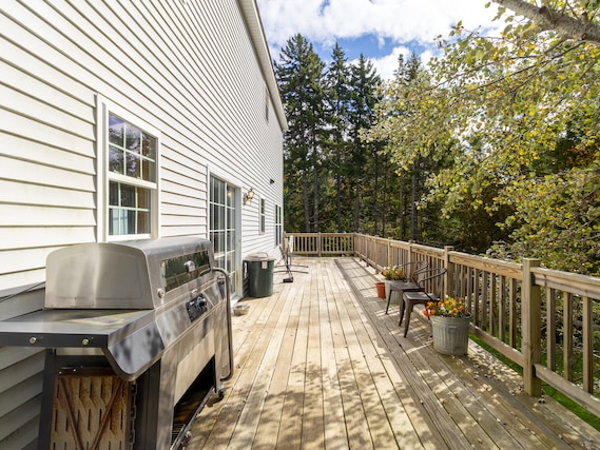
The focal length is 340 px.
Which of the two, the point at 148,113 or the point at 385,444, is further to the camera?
the point at 148,113

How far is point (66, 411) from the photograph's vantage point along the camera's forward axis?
4.78ft

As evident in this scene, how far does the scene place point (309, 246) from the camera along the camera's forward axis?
576 inches

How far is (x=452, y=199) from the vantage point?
4595mm

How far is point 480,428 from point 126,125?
131 inches

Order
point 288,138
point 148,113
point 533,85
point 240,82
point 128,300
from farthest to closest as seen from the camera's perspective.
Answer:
1. point 288,138
2. point 240,82
3. point 533,85
4. point 148,113
5. point 128,300

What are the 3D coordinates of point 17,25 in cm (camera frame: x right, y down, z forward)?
(-133, -94, 163)

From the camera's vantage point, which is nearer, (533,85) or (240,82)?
(533,85)

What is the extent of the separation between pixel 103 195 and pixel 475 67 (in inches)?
146

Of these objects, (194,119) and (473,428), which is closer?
(473,428)

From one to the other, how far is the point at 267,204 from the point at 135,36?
24.2ft

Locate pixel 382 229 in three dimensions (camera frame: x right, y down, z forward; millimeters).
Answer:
(5441, 279, 22002)

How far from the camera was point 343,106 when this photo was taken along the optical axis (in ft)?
70.0

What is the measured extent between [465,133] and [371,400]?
353cm

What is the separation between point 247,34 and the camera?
7076 millimetres

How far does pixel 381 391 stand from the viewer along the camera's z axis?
270cm

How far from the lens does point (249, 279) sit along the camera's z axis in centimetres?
637

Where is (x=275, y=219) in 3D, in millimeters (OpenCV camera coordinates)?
(-855, -187, 11973)

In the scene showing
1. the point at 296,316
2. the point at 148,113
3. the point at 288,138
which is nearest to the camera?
the point at 148,113

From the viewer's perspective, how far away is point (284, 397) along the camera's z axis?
263 centimetres

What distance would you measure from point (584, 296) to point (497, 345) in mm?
1149

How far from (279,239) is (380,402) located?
1049 cm

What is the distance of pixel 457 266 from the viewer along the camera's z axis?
13.5 ft
